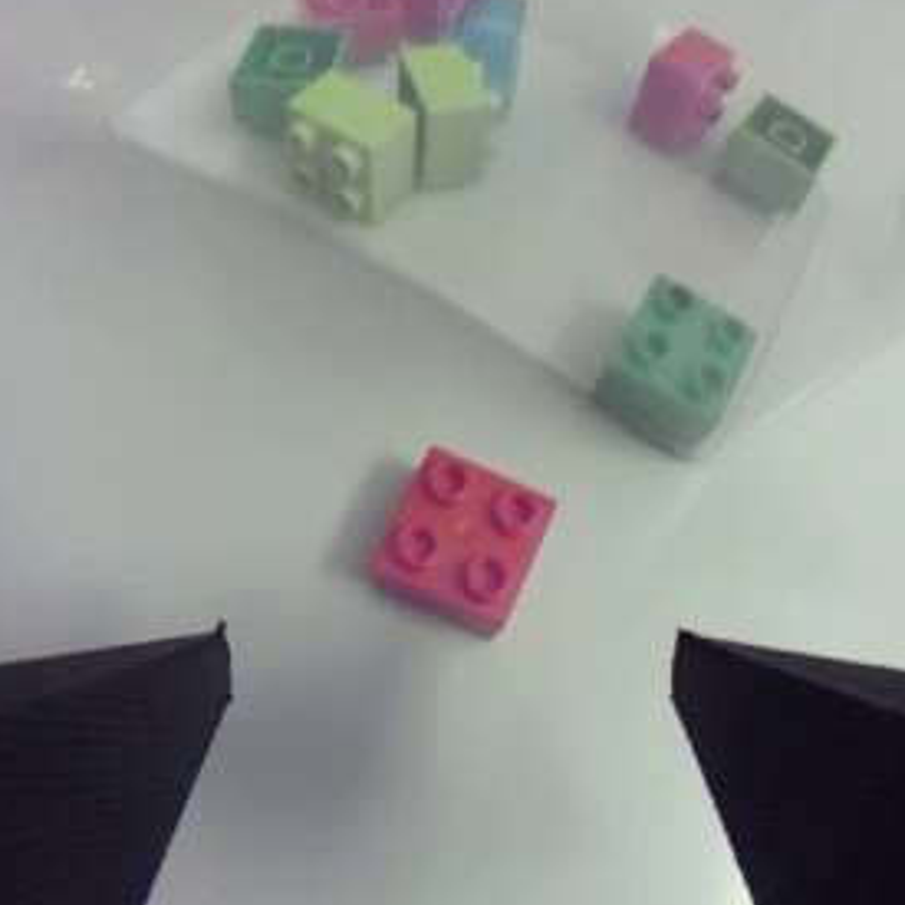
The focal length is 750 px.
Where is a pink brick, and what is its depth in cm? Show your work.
Pixel: (465, 531)
Opposite edges: (397, 511), (529, 571)
Apparent size = sqrt((529 - 397)^2 + (571 - 511)^2) = 145 px
True size ≈ 3.1 cm
Distance = focal length * true size / apparent size = 750 * 3.1 / 145 = 16.0 cm
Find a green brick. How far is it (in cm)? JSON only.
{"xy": [778, 146], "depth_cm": 10.3}
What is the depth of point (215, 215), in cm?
21.0
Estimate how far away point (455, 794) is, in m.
0.157
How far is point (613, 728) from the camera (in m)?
0.165
